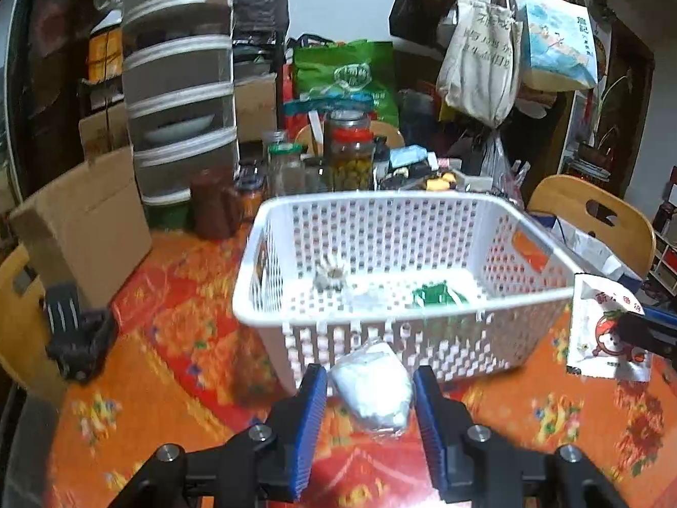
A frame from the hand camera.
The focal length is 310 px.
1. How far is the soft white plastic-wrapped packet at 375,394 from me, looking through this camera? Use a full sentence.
The range from the camera to the soft white plastic-wrapped packet at 375,394 is 105 millimeters.
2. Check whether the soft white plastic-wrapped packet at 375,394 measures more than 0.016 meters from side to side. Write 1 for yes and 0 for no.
1
